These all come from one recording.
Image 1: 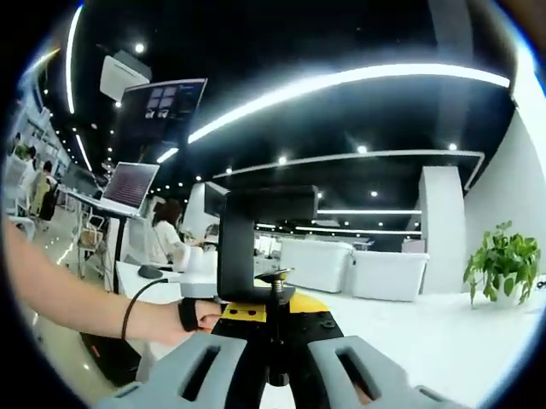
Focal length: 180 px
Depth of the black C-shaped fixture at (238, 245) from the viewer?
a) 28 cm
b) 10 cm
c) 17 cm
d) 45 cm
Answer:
b
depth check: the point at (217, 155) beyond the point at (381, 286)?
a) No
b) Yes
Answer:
b
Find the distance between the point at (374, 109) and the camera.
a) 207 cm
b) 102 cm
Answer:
a
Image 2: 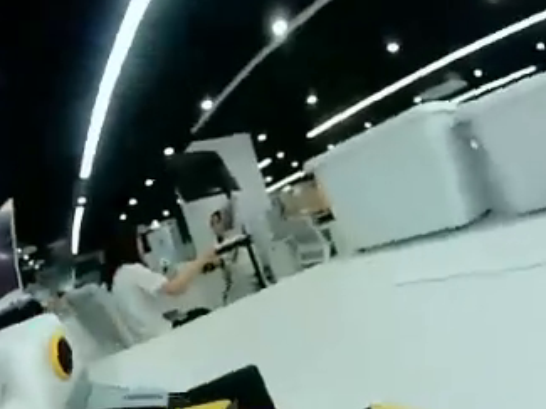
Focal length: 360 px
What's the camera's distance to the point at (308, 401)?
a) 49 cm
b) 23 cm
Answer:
b
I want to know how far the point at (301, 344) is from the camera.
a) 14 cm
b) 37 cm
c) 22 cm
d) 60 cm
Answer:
b
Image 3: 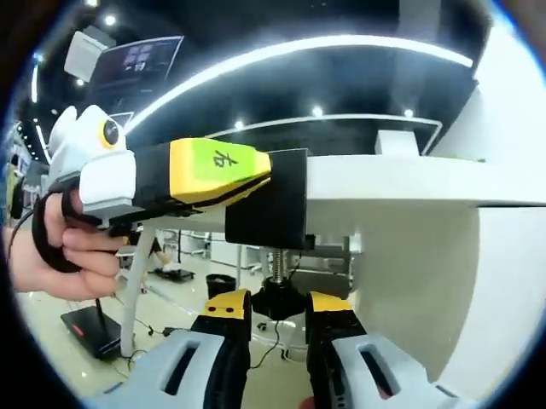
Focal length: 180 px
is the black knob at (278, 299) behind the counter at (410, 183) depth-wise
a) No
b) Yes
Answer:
b
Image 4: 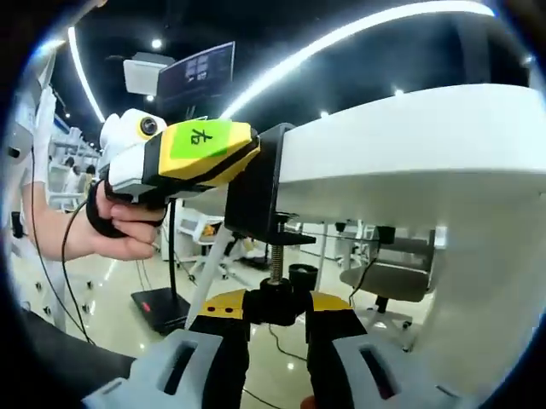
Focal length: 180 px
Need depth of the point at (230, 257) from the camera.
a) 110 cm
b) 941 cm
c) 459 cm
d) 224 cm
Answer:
d
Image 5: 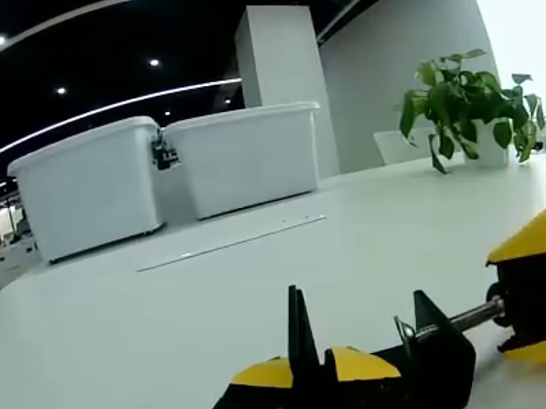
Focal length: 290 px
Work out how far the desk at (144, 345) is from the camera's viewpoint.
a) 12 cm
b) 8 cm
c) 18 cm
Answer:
c
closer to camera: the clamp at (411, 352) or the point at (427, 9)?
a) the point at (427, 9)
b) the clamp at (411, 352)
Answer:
b
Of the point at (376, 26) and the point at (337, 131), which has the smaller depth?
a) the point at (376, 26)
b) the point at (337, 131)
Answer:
a
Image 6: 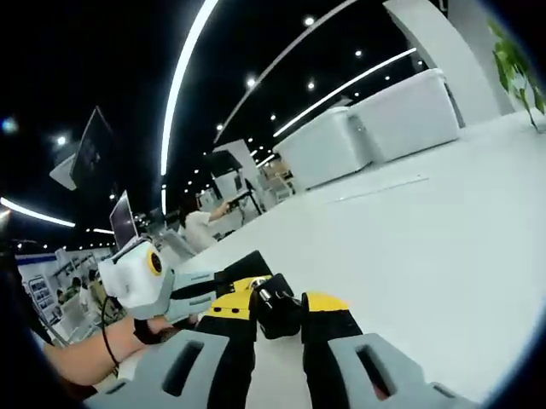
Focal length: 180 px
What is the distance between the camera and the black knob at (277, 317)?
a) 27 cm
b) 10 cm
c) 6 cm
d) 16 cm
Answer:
b
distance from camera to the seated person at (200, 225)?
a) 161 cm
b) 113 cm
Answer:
a
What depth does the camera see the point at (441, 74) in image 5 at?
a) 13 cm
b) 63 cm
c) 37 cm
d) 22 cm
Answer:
b
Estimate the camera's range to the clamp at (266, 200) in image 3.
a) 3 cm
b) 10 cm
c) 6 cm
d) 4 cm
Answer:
b
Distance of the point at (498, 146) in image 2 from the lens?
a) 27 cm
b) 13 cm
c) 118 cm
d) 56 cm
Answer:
d
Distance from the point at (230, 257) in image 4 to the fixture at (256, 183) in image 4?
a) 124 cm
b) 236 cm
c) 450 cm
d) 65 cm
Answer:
b
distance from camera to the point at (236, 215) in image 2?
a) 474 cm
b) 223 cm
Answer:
b
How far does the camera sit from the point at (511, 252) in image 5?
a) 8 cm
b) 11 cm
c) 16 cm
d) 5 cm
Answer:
a
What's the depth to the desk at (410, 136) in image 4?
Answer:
4 cm
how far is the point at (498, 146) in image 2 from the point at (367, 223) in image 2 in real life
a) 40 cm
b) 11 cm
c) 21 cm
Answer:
a
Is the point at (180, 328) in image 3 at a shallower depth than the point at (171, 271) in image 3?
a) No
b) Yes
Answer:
b
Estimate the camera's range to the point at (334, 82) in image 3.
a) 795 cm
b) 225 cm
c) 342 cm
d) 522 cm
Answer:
b
